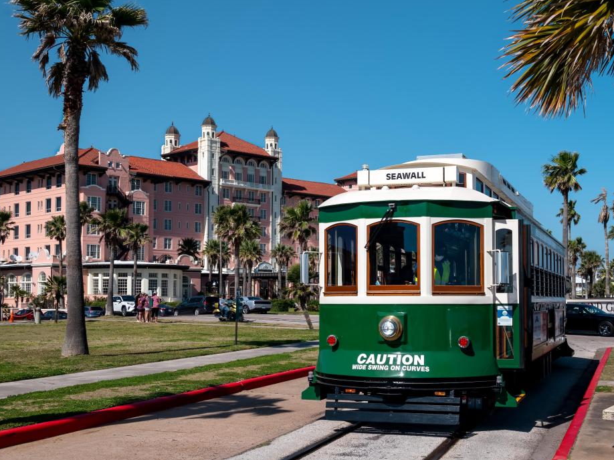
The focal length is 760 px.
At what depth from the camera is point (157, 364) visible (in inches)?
739

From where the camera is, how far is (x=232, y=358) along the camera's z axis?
2025 centimetres

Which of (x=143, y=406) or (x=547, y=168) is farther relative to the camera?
(x=547, y=168)

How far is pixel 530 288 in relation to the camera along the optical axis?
12.0m

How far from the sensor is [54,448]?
30.7ft

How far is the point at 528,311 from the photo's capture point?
463 inches

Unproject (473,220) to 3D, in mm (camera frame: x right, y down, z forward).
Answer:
(2202, -129, 10091)

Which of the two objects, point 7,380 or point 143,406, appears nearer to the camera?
point 143,406

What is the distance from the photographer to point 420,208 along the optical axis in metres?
10.1

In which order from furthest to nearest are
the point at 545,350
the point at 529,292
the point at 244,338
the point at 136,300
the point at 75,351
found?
the point at 136,300 > the point at 244,338 > the point at 75,351 > the point at 545,350 > the point at 529,292

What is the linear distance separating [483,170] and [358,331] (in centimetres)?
377

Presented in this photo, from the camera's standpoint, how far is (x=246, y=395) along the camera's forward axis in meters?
14.3

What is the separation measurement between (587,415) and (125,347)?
53.1 feet

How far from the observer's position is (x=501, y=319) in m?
10.1

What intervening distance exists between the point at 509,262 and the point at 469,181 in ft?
4.65

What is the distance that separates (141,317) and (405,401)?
117 feet

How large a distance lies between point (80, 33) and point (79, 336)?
814 centimetres

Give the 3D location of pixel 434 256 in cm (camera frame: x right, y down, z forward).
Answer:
(167, 35, 996)

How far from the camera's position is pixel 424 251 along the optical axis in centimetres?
995

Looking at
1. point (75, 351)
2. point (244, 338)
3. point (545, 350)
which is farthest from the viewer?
point (244, 338)

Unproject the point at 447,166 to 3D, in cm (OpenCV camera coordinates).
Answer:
(200, -90, 1079)

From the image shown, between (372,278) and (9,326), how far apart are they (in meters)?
34.3

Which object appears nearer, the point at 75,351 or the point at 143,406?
the point at 143,406
